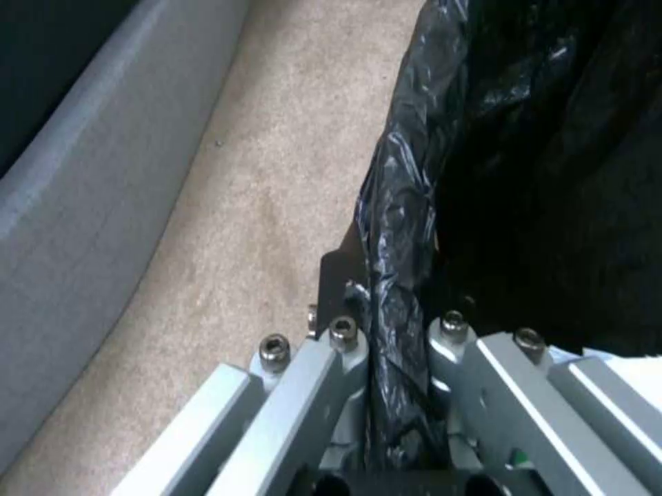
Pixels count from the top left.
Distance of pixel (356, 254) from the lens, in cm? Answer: ~13.0 cm
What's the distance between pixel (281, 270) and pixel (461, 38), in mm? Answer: ~360 mm
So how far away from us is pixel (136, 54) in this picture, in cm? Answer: ~43.9 cm
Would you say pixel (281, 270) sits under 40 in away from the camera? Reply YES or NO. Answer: YES
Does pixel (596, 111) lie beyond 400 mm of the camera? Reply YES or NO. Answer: NO
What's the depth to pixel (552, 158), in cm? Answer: ~21.9 cm
